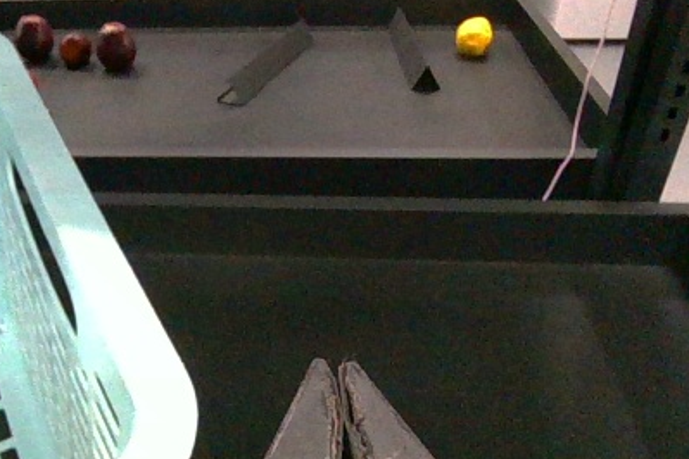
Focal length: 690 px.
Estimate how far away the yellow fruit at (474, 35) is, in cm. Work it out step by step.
Real size ≈ 8.0 cm
Edge pixels: (474, 16), (474, 59)
Apparent size = 59 - 16 = 43 px
Distance = focal length · real size / apparent size = 690 · 8.0 / 43 = 128.4 cm
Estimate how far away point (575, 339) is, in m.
0.692
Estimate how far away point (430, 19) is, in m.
1.441
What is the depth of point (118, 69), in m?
1.272
